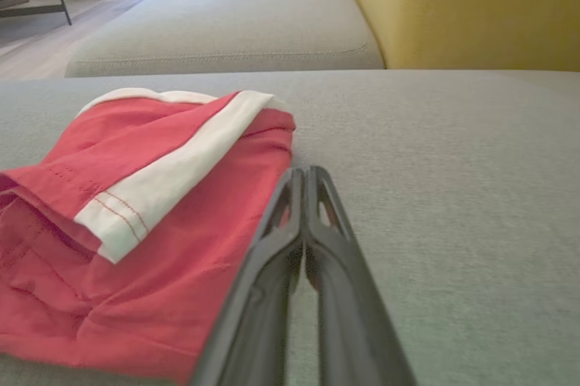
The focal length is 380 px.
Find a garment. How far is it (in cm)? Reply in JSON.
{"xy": [119, 225], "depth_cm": 15.4}
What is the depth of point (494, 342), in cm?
16.4
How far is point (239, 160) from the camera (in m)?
0.210
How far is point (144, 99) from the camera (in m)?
0.239
